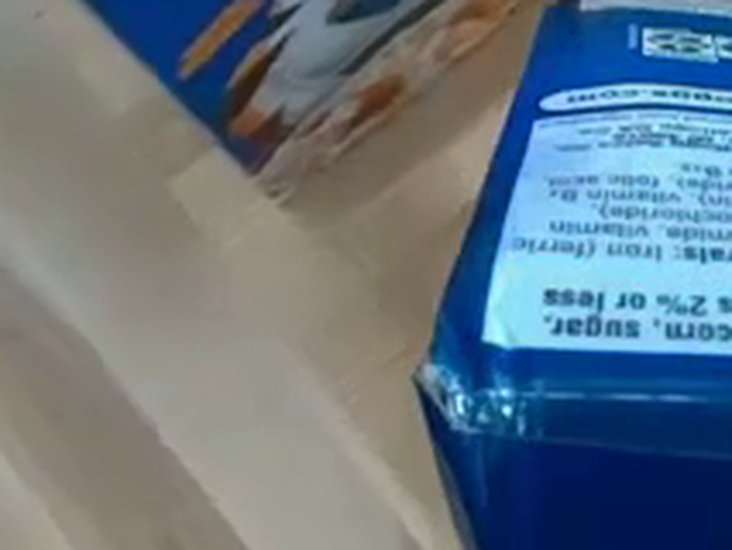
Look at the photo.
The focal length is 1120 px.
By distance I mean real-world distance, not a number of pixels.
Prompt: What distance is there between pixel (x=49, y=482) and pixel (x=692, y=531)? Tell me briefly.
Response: The estimated distance from pixel (x=692, y=531) to pixel (x=49, y=482) is 35.5 cm.

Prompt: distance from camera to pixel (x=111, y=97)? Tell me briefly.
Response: From the lens, pixel (x=111, y=97) is about 42.3 cm away.

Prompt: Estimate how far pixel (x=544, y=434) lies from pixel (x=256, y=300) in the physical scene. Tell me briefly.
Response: The distance separating pixel (x=256, y=300) and pixel (x=544, y=434) is roughly 15.8 cm.

